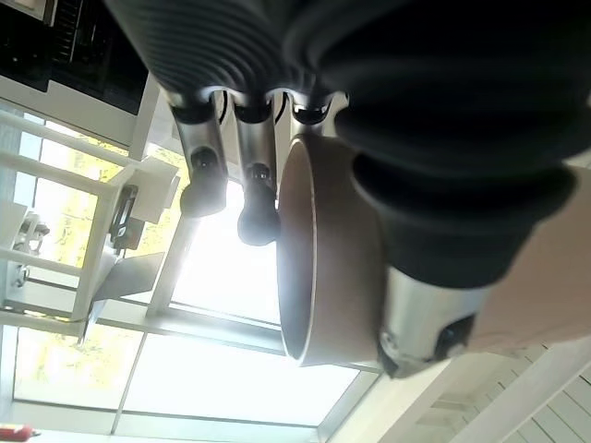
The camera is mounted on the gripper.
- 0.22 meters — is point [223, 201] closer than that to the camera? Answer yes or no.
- Yes
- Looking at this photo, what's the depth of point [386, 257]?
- 0.084 meters
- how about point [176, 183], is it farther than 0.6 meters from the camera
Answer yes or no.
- Yes
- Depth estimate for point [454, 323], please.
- 0.085 meters
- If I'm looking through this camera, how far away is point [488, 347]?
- 0.114 meters
